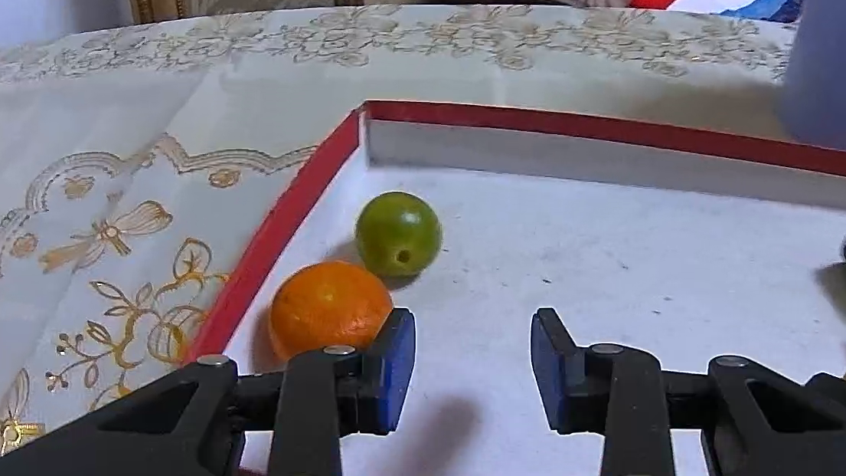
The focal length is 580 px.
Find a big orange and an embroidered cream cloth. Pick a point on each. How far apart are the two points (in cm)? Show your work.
Big orange: pixel (326, 303), depth ≈ 17.4 cm
Embroidered cream cloth: pixel (63, 202), depth ≈ 26.1 cm
Difference across the image ≈ 18.4 cm
Depth difference = 26.1 − 17.4 = 8.7 cm
Straight-line distance = √(difference across the image² + depth difference²) = √(18.4² + 8.7²) = 20.4 cm
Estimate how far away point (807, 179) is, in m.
0.268
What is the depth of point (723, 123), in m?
0.358
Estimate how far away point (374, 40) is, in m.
0.440
